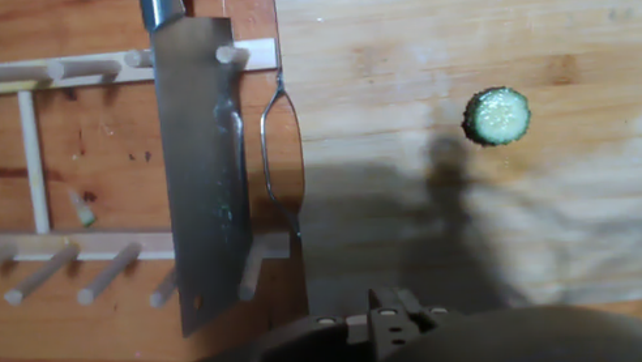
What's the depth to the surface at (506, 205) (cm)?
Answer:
40.3 centimeters.
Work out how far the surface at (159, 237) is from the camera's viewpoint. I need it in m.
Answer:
0.400 meters.
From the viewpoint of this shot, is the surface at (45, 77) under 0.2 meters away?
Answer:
Nope.
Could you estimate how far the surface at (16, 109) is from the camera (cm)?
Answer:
40.0 centimeters.
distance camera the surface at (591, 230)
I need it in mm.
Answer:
408 millimeters.
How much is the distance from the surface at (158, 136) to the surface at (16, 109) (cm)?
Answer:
10.0 centimeters.
